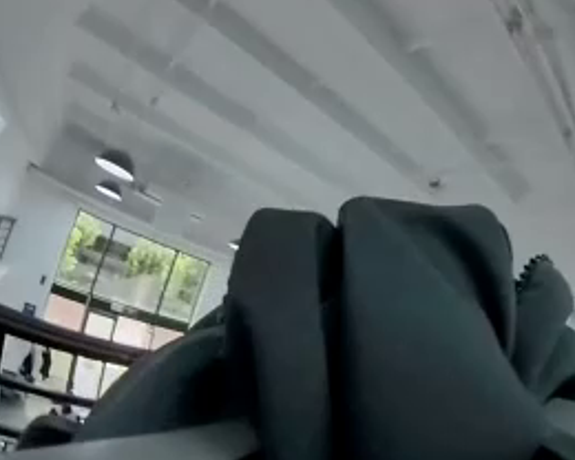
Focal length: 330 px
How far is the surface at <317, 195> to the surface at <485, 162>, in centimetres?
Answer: 359.4
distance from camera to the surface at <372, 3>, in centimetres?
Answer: 228.4
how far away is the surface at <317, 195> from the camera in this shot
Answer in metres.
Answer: 6.520
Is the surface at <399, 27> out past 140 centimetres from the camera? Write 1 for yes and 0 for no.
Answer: 1
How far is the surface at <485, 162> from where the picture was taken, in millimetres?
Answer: 3352
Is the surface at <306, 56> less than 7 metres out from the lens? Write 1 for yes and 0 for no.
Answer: 1
